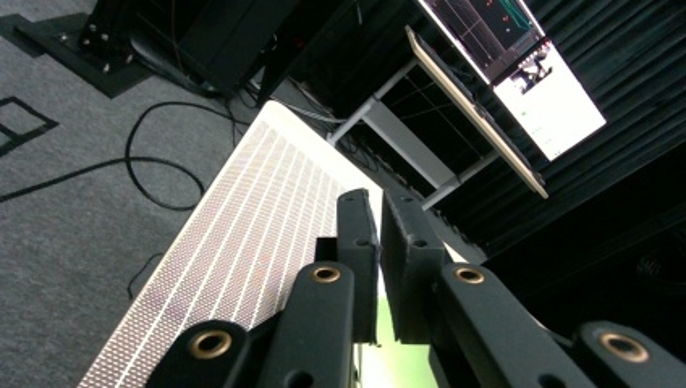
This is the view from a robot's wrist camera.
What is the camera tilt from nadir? 64°
